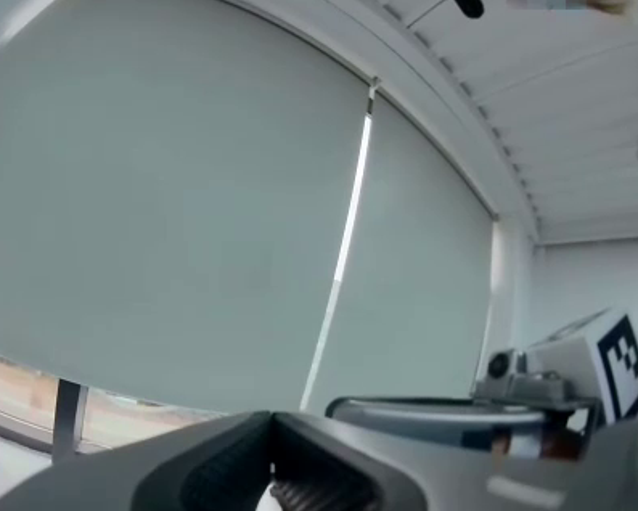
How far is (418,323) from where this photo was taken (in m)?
1.33

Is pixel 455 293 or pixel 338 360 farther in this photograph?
pixel 455 293

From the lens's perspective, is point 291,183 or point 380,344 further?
point 380,344

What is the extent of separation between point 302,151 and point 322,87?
443 mm

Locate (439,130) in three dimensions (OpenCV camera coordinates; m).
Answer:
(0.887, -0.905, 1.678)

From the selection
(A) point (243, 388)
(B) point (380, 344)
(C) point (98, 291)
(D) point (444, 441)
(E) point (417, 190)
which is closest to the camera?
(D) point (444, 441)

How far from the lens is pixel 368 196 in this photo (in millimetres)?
1193

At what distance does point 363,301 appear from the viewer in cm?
109.3

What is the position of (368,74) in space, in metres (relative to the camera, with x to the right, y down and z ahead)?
(0.332, -1.080, 1.339)

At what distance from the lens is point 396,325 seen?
1.21 meters

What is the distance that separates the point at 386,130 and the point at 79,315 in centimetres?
165.6

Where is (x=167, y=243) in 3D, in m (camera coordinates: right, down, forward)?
(-0.455, -0.049, 0.652)

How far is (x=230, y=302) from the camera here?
2.431 feet

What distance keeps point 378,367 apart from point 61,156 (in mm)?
1523

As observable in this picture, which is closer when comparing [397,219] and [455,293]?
[397,219]

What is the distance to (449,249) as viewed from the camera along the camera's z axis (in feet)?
5.33

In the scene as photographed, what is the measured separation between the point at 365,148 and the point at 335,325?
887 millimetres

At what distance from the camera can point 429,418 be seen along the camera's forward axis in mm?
90

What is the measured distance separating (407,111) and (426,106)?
0.575 ft

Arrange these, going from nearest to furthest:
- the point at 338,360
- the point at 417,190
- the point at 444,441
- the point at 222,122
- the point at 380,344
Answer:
the point at 444,441
the point at 222,122
the point at 338,360
the point at 380,344
the point at 417,190

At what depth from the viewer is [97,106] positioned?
0.56 metres

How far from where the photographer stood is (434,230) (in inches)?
60.22

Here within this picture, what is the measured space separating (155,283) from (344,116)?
1153 millimetres
